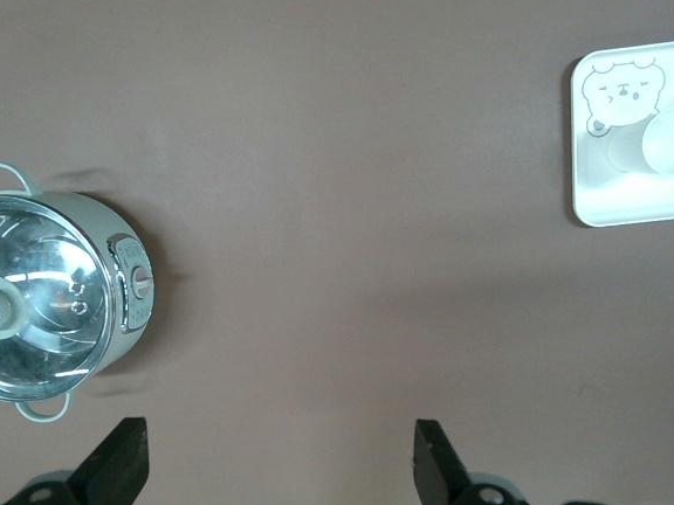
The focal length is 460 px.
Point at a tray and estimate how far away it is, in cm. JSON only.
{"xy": [610, 198], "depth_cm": 59.7}
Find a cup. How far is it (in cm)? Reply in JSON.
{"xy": [662, 145], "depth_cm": 49.9}
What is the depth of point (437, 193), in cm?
61.0
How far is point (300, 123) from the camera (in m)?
0.602
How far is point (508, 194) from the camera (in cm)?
60.7
